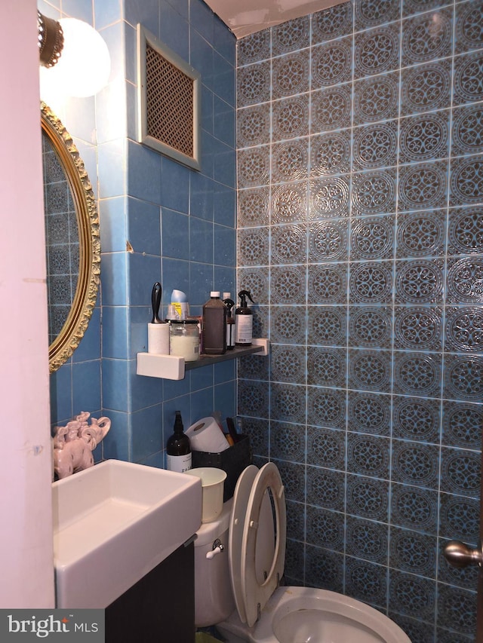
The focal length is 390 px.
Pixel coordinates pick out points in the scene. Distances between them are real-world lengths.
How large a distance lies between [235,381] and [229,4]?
147 cm

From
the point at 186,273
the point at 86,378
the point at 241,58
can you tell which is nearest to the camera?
the point at 86,378

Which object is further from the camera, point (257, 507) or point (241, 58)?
point (241, 58)

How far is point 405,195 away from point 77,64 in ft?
3.55

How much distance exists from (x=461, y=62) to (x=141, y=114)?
1045mm

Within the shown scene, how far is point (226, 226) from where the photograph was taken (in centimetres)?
162

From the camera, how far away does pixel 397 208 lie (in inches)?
54.2

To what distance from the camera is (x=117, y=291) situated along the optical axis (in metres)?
1.15

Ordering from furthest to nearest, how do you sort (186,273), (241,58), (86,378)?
(241,58) → (186,273) → (86,378)

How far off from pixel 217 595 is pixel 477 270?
1.31 m

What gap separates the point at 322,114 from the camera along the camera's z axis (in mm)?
1486

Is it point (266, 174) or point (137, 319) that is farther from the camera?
point (266, 174)

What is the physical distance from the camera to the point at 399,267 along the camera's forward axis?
1380 millimetres

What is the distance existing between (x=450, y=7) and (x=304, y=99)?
1.73 feet

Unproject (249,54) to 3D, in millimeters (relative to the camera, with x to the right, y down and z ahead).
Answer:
(33, -1112, 1616)

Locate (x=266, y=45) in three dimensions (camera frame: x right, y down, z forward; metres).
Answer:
(0.10, -1.12, 1.58)

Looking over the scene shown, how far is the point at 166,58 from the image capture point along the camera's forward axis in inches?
49.1

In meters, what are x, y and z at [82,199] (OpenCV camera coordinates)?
(-0.44, -0.34, 1.09)

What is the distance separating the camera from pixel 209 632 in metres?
1.34

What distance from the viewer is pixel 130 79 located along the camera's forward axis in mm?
1122

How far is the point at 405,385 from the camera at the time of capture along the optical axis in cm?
139

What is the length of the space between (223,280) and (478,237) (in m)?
0.92

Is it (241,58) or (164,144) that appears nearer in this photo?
(164,144)
